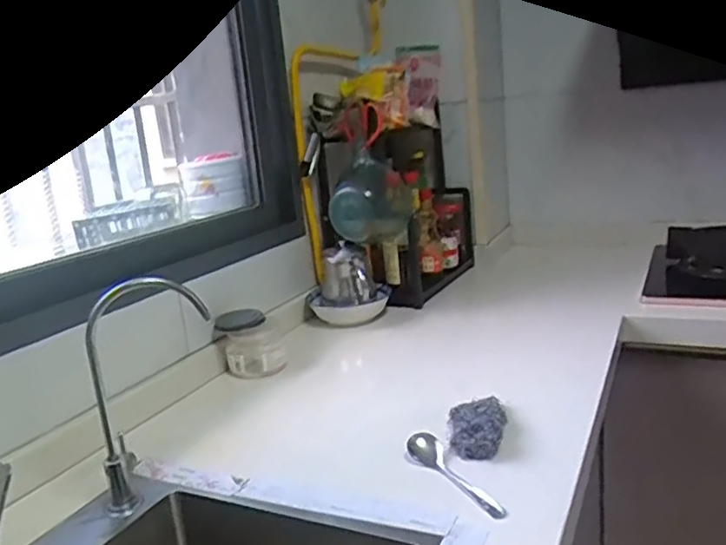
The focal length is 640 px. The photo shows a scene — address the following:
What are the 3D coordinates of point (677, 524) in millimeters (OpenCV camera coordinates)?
(638, 512, 1291)

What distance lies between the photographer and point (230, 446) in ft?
3.83

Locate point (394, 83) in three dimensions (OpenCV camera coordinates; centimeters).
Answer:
(6.9, -41.4, 139.6)

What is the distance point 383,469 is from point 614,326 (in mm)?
520

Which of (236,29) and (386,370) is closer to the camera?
(236,29)

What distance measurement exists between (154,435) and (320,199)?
564mm

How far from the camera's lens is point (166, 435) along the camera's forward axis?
1.11 m

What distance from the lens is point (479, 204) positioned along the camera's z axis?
1606mm

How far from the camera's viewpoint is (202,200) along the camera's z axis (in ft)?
4.09

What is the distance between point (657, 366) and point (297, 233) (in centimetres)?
72.9

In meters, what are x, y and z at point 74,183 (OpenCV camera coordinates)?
(-0.771, -0.238, 1.701)

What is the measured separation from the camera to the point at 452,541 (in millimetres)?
601

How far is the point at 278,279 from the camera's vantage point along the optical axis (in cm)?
124.7

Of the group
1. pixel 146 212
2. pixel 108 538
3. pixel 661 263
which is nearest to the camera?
pixel 108 538

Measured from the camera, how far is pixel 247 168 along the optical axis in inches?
48.64

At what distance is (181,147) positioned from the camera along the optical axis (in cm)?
144.7

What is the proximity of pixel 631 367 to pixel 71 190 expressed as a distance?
143.5 centimetres

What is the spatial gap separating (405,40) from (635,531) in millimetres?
1151

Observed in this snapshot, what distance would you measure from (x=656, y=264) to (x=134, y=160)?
1321mm

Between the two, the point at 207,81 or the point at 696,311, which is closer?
the point at 696,311

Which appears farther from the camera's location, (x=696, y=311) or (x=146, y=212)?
(x=146, y=212)

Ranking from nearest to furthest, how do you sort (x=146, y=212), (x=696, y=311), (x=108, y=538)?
(x=108, y=538) < (x=696, y=311) < (x=146, y=212)

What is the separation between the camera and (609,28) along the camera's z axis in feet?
4.52
